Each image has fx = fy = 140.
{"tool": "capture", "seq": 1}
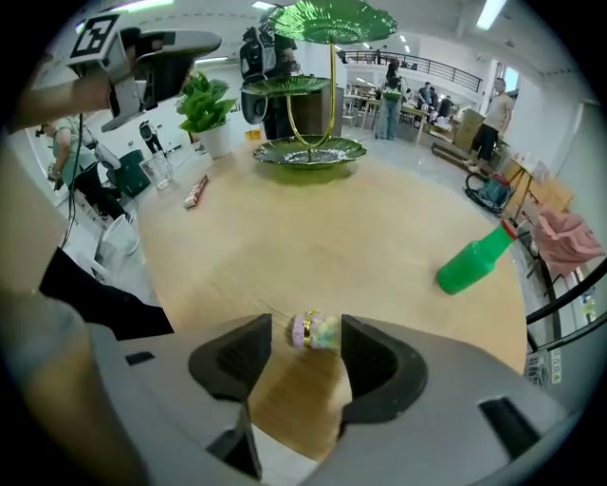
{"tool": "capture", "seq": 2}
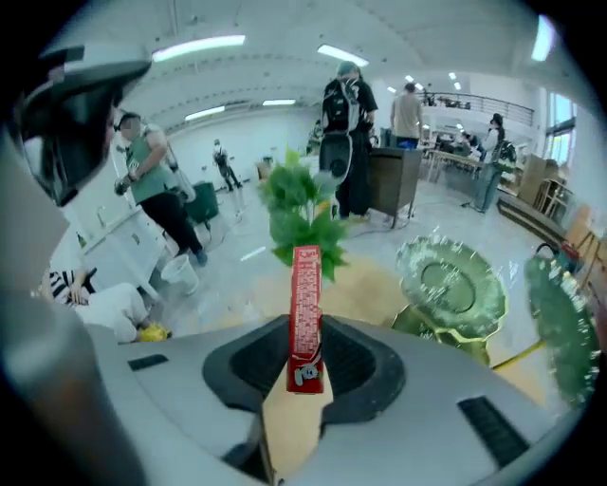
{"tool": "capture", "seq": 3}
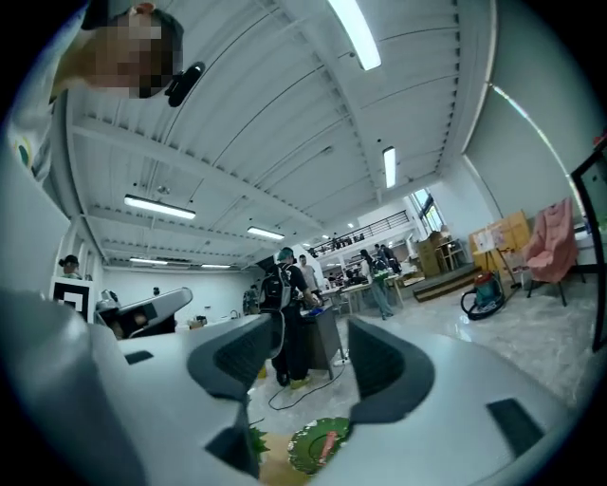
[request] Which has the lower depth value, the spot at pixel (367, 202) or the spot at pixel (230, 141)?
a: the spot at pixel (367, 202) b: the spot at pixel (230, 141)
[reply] b
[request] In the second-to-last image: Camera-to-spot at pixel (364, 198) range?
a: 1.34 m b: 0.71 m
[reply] a
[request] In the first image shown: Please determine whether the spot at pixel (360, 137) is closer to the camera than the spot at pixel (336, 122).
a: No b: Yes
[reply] a
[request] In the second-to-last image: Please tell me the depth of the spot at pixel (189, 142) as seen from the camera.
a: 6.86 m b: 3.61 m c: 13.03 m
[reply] b
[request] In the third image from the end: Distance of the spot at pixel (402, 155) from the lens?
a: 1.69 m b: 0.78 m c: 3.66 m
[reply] a
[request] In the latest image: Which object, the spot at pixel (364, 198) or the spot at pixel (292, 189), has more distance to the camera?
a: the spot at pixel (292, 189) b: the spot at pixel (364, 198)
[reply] b
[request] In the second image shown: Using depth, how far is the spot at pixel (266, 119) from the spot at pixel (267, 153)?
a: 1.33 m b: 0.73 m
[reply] a
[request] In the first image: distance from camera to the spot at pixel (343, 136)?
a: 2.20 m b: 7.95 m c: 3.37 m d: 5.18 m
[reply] a
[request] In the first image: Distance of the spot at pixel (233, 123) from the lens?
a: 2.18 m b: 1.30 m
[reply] a
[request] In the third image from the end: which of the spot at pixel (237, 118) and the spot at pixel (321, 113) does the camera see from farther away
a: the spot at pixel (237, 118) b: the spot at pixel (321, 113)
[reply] a
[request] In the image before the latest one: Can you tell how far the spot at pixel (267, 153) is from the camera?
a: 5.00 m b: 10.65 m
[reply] a
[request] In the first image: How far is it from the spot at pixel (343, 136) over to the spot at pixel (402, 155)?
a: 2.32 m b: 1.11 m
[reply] b
